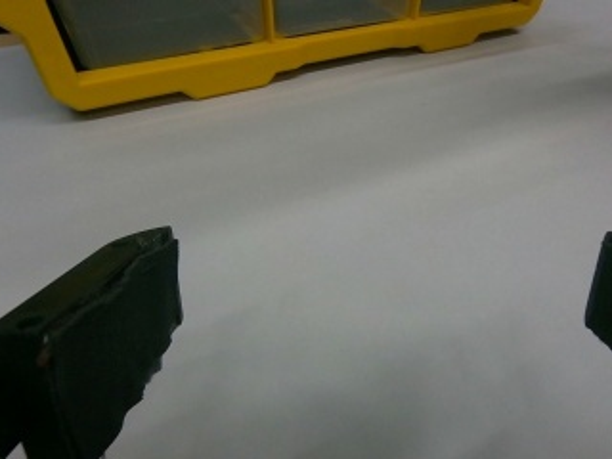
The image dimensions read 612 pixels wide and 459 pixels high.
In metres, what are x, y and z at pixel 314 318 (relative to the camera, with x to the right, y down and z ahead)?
(0.003, 0.033, 0.156)

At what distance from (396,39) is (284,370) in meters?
0.270

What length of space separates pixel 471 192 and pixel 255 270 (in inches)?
4.59

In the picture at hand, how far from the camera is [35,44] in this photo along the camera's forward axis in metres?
0.223

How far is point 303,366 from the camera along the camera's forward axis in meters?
0.142

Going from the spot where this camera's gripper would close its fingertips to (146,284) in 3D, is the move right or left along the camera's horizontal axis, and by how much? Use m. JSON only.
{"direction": "left", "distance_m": 0.051}

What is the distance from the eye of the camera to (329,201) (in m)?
0.202

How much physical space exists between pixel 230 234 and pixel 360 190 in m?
0.068

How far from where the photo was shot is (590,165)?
0.727 ft

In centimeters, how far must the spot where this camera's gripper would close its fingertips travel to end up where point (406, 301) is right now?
5.7

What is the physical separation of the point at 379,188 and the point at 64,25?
0.626 ft

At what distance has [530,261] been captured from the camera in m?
0.173

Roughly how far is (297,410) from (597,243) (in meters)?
0.154

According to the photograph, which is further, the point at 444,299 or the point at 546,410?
the point at 444,299

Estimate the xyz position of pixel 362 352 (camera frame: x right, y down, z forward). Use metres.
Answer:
(0.020, 0.044, 0.145)

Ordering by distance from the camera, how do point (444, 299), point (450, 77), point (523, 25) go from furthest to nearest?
point (523, 25), point (450, 77), point (444, 299)

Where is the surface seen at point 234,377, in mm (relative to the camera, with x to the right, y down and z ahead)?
(-24, 49, 140)

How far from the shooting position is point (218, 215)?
0.197 m

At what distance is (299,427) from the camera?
5.05 inches

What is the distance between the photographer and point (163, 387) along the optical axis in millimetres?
139

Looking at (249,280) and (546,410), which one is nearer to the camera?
(546,410)

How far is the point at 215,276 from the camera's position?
0.171 meters

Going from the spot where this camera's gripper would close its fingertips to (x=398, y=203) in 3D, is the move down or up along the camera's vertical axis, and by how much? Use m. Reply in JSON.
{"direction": "up", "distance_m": 0.019}

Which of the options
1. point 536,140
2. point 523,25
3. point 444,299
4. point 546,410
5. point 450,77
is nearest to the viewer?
point 546,410

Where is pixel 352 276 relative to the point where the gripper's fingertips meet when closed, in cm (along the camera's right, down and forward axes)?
(-0.1, 1.3, 5.8)

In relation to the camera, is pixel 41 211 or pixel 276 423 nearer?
pixel 276 423

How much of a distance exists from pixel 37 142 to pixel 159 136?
2.54 inches
